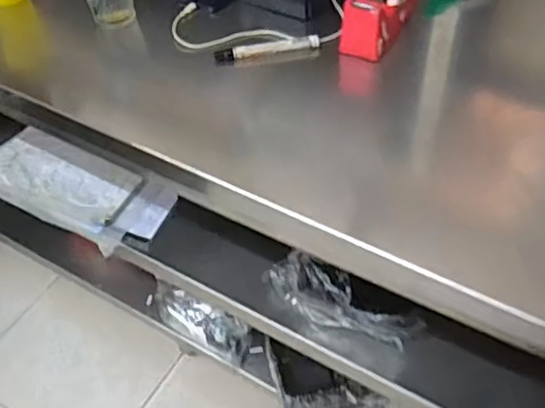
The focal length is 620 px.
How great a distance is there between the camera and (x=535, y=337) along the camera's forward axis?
24.03 inches

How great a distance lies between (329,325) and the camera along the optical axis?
0.902 meters

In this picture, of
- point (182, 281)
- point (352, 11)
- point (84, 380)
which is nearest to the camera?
point (352, 11)

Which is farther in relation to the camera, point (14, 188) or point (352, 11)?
point (14, 188)

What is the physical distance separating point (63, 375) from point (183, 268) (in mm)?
533

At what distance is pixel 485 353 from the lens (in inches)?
34.78

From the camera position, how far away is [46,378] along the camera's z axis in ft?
4.462

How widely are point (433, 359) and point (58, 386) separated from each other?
0.841 meters

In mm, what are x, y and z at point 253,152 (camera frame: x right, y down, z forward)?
(-44, -119, 1432)

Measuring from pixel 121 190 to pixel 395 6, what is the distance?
1.865 ft

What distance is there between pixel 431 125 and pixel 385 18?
0.392 meters

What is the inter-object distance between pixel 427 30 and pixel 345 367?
0.537 meters

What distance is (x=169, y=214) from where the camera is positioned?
105.9cm

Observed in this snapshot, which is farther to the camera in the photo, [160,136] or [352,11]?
[160,136]

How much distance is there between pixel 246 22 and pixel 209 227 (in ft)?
1.156

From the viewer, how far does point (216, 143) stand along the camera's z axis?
1.438m

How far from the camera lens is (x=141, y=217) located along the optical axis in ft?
3.471

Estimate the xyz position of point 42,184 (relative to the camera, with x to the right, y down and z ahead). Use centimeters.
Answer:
(-40.9, -3.5, 110.0)

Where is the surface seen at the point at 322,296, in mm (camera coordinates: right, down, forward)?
(70, 129, 874)

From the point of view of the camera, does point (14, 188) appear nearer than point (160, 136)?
Yes

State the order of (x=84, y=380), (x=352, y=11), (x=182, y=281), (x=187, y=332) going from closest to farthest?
(x=352, y=11)
(x=182, y=281)
(x=187, y=332)
(x=84, y=380)

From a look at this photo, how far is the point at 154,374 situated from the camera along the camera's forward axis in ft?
4.403

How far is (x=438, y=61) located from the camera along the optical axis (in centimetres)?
101.4
